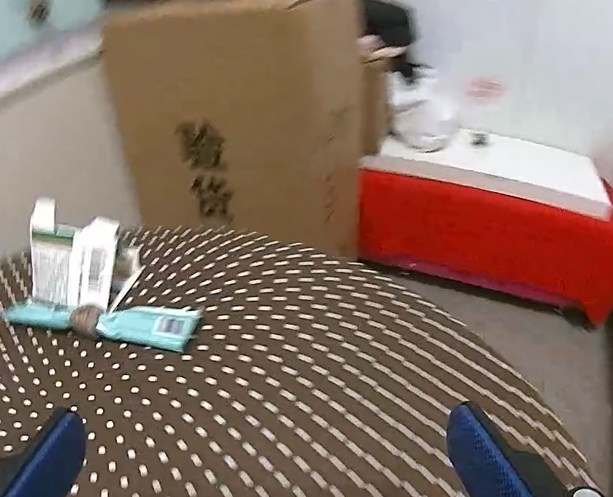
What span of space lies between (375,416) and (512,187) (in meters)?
1.019

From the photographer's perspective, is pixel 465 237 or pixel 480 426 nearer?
pixel 480 426

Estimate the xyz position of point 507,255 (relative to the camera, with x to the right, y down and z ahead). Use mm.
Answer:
(539, 10, 1124)

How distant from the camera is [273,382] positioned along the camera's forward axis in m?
0.237

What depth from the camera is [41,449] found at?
7.9 cm

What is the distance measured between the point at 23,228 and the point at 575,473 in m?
0.885

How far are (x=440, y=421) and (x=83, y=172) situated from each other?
87.4 cm

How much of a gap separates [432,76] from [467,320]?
27.20 inches

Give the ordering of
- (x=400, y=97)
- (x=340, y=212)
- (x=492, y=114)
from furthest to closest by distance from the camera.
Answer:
(x=492, y=114) > (x=400, y=97) > (x=340, y=212)

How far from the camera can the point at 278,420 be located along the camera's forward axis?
0.709ft

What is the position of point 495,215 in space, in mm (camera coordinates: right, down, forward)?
(482, -89, 1080)

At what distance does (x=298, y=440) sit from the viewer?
20.7cm

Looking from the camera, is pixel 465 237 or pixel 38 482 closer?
pixel 38 482

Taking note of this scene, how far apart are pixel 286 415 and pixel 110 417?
0.317 feet

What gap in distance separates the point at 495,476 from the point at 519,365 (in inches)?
45.20

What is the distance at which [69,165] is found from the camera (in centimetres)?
81.3

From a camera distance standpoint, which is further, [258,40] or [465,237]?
[465,237]

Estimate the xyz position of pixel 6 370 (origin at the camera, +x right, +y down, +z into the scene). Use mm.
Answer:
(-195, 77, 239)

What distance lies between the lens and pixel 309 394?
229mm

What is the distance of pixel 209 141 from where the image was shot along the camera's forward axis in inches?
33.16

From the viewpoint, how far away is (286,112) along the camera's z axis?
2.460 ft

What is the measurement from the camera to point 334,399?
22.6cm

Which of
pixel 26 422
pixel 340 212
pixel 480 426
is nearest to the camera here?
pixel 480 426
